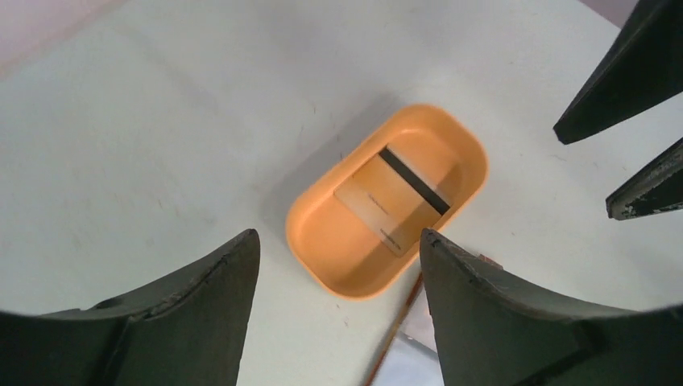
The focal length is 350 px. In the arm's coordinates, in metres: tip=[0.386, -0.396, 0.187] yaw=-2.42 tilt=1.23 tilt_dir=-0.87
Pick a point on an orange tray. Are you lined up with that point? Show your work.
Orange tray: at (352, 263)
Going straight down, the gripper lands at: (333, 277)
Gap right in the image ≈ 0.018 m
Gap up in the image ≈ 0.012 m
Image right, in the arm's axes = (cos(yaw), sin(yaw)) = (cos(-2.42), sin(-2.42)) = (-0.751, -0.661)
Image up, in the arm's axes = (-sin(yaw), cos(yaw)) = (0.661, -0.751)
Move = gap right × image right + gap up × image up = 0.018 × (-0.751, -0.661) + 0.012 × (0.661, -0.751) = (-0.006, -0.021) m
Goal = tip + move = (0.386, -0.396) + (-0.006, -0.021) = (0.380, -0.417) m
Distance to move = √((-0.006)² + (-0.021)²) = 0.022 m
Lined up (within 0.02 m)? 0.022 ≥ 0.02, so no
